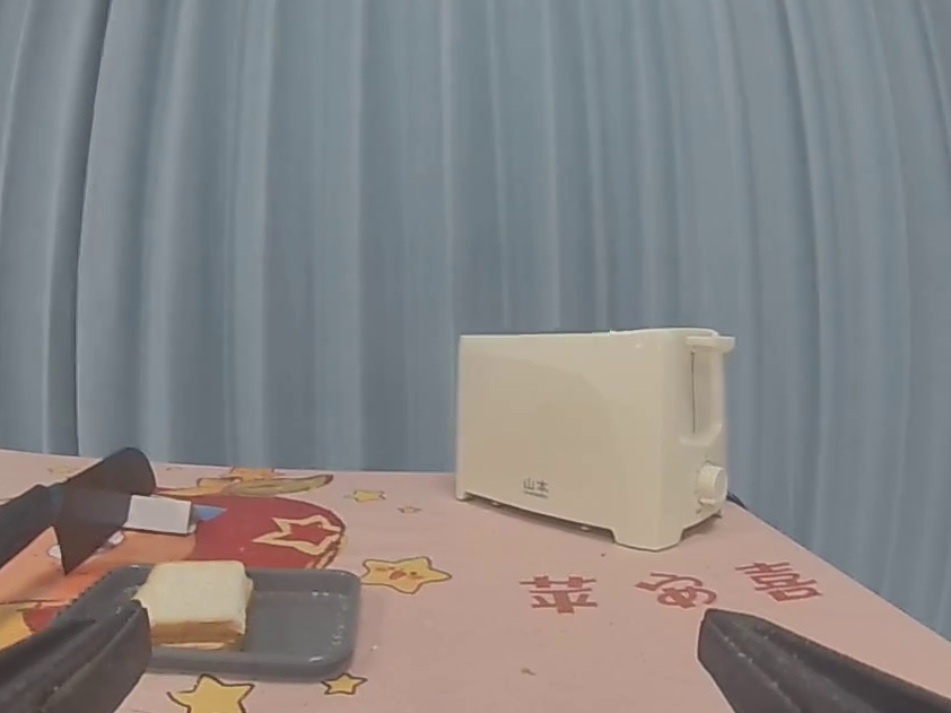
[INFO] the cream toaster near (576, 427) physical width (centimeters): 14.5
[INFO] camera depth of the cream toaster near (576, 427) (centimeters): 43.6
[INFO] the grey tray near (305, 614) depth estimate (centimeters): 29.9
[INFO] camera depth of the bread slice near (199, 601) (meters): 0.262
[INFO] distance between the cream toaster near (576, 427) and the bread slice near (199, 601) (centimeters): 28.9
